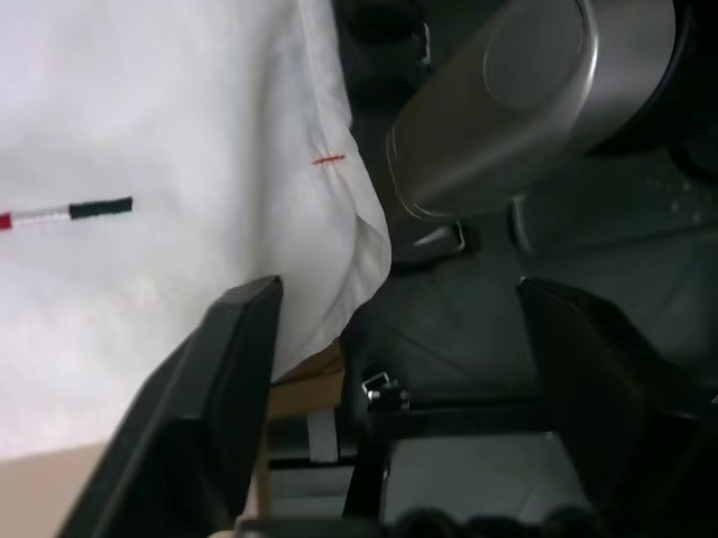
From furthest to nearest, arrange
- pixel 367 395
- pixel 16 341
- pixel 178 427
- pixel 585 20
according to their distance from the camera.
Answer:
1. pixel 367 395
2. pixel 585 20
3. pixel 16 341
4. pixel 178 427

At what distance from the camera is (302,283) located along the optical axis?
111 millimetres

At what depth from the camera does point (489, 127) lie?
0.253 meters

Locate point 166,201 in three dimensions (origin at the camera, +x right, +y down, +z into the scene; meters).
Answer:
(-0.043, -0.015, 0.099)

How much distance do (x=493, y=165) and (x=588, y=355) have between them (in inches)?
8.38

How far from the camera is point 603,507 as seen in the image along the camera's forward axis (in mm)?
74

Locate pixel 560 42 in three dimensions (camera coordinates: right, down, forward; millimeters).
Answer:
(97, -110, 211)

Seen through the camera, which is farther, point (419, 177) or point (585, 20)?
point (419, 177)

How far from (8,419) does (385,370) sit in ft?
2.433

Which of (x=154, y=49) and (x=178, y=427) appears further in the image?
(x=154, y=49)

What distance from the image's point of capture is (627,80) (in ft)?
0.680

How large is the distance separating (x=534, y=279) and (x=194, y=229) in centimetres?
8.2

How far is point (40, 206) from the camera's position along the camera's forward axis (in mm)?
99

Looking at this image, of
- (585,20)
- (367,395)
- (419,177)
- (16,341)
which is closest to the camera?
(16,341)

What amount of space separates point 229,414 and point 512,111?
0.224 meters

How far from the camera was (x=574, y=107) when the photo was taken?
0.213m

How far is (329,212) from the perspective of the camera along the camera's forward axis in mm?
116

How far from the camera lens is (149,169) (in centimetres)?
10.2

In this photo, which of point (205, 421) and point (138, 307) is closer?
point (205, 421)

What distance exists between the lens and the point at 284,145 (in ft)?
0.365

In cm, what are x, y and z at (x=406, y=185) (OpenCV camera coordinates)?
(3.7, -6.5, 34.5)
